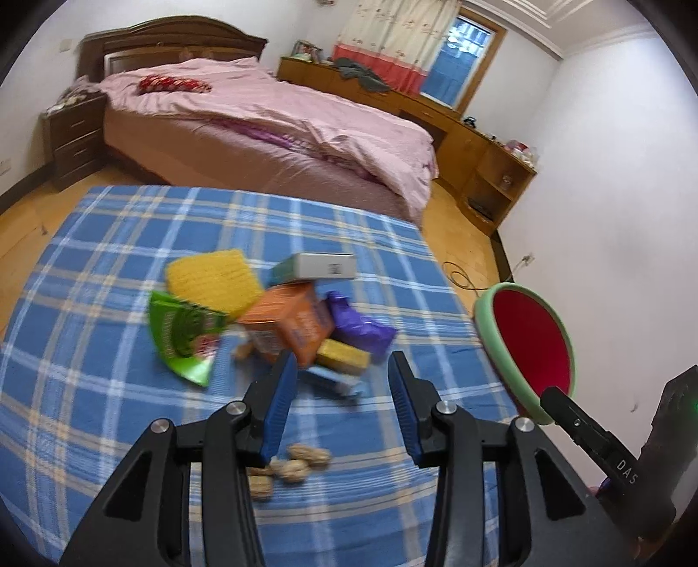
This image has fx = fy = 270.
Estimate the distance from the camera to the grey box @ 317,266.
The grey box @ 317,266 appears at a camera distance of 188 mm.
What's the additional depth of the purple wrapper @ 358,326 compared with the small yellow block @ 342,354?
The purple wrapper @ 358,326 is more remote from the camera than the small yellow block @ 342,354 by 32 mm.
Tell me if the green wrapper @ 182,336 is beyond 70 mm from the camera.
yes
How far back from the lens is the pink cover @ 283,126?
From the viewpoint of this photo, the pink cover @ 283,126 is 791 mm away.
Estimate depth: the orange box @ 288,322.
Along the camera's viewing axis, the orange box @ 288,322 is 169 mm out.
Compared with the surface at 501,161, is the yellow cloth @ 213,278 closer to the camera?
yes
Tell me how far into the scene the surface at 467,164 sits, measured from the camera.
The distance between the lens and the surface at 467,164 is 2440 mm.
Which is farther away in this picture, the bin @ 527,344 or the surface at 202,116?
In terms of distance to the camera, between the bin @ 527,344 and the surface at 202,116 the larger belongs to the surface at 202,116.
